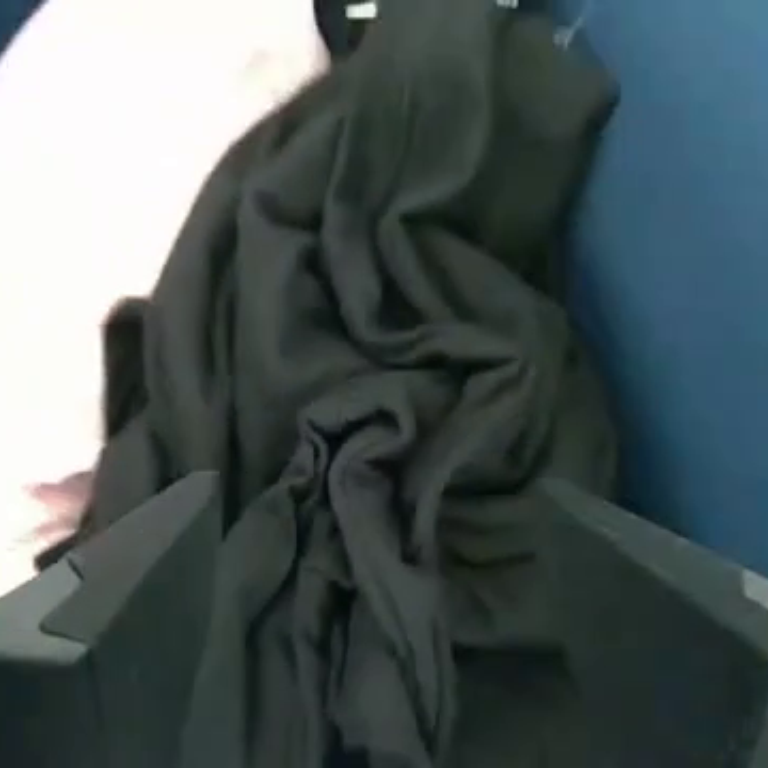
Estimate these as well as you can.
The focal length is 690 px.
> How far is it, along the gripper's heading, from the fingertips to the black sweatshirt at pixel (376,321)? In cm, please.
10.7 cm
